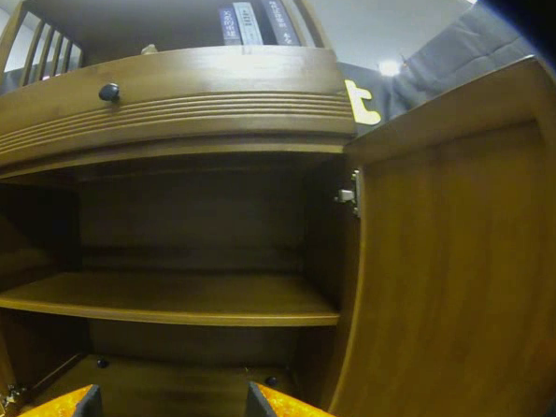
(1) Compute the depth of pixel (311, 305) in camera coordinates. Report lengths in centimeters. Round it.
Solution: Somewhere near 37 centimeters.
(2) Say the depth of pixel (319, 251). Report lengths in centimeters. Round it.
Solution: The camera is 49 centimeters from pixel (319, 251).
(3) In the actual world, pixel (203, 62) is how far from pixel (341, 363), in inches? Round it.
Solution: Best guess: 17 inches.
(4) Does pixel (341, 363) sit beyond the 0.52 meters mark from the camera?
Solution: No.
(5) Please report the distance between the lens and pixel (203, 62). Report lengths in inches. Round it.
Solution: Approximately 13 inches.
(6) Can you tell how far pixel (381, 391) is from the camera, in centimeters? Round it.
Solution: Its depth is about 20 centimeters.
